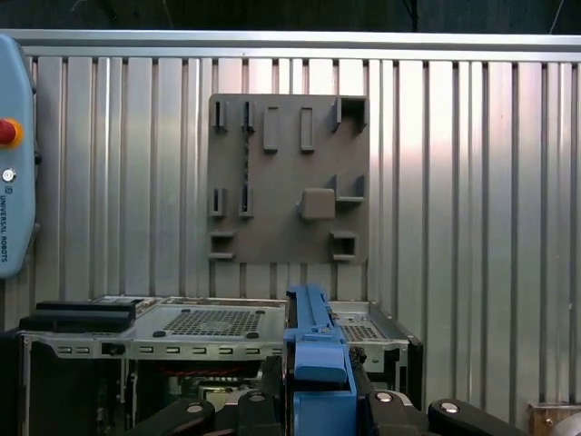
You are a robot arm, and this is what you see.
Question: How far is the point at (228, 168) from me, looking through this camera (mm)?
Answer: Roughly 460 mm.

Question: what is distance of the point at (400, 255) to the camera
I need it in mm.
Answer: The point at (400, 255) sits about 470 mm away.

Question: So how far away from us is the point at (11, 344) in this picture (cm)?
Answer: Approximately 29.6 cm.

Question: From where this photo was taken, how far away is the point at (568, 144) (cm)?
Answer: It's 47.1 cm away.

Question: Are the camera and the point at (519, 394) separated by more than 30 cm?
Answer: yes

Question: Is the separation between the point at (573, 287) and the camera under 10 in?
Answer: no

